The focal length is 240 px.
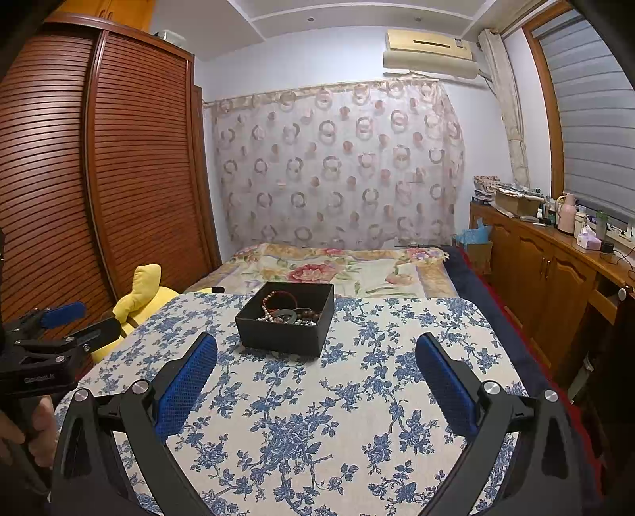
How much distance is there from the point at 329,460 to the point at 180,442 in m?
0.169

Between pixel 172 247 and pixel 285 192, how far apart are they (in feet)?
4.220

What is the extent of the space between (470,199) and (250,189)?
2.082 meters

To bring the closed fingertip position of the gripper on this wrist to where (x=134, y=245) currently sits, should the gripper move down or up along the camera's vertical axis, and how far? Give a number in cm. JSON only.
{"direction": "up", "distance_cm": 13.2}

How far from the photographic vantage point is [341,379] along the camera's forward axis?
29.1 cm

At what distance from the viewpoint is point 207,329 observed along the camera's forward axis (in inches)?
16.15

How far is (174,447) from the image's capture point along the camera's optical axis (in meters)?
0.185

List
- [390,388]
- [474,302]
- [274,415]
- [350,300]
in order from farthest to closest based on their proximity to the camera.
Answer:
[474,302], [350,300], [390,388], [274,415]

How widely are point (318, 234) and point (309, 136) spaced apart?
909 millimetres

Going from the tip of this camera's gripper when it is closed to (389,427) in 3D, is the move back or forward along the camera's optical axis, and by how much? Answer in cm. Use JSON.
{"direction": "forward", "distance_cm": 8.4}

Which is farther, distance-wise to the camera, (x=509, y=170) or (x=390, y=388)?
(x=509, y=170)

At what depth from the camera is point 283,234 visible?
7.552 ft

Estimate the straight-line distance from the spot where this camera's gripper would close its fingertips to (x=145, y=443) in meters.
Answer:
0.101

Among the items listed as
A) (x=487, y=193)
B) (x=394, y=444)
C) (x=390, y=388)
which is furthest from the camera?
(x=487, y=193)

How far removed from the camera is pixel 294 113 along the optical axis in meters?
1.857

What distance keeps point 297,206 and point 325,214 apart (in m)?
0.269

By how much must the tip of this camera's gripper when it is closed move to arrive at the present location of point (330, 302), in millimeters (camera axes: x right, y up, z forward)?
(22, -20, 266)

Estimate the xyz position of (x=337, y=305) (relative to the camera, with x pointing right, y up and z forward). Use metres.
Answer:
(0.040, -0.071, 0.466)

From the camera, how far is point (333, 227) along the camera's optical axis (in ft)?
7.217

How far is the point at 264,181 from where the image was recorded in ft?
6.997

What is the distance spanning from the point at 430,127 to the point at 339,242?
53.50 inches

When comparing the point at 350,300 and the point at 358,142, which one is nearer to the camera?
the point at 350,300

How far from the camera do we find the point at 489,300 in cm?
84.6

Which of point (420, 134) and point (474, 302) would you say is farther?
point (420, 134)

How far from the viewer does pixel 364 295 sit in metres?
1.042

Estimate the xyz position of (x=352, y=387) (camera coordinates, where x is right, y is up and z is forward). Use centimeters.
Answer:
(4.5, -14.9, 27.6)

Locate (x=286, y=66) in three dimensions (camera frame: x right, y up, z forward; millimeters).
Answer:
(-277, 1865, 1689)
